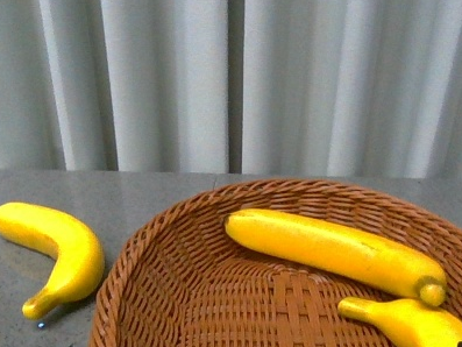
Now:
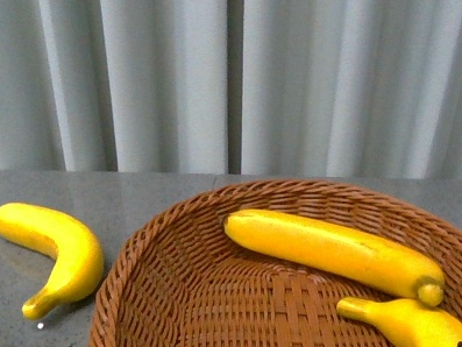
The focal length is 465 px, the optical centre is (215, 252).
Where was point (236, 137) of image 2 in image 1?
[237, 137]
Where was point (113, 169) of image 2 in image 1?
[113, 168]
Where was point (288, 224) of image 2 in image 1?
[288, 223]
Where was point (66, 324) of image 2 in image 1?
[67, 324]
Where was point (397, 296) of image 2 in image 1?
[398, 296]
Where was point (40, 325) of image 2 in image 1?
[40, 325]
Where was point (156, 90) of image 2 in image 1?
[157, 89]
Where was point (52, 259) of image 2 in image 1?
[53, 258]
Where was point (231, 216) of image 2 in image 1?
[231, 215]
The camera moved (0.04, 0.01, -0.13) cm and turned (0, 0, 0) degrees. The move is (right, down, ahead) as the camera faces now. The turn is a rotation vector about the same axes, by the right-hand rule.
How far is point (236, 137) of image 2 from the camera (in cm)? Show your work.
In image 1: (237, 137)
Lens distortion: small
Corrected for the turn = (237, 137) rotated by (0, 0, 0) degrees = (237, 137)
Parallax in x = 237 - 236 = 1 px, too small to triangulate
Depth ≈ 62.4 cm
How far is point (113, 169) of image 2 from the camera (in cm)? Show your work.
In image 1: (113, 168)
Lens distortion: small
Corrected for the turn = (113, 168) rotated by (0, 0, 0) degrees = (113, 168)
Parallax in y = 168 - 169 = -1 px, too small to triangulate
Depth ≈ 66.2 cm
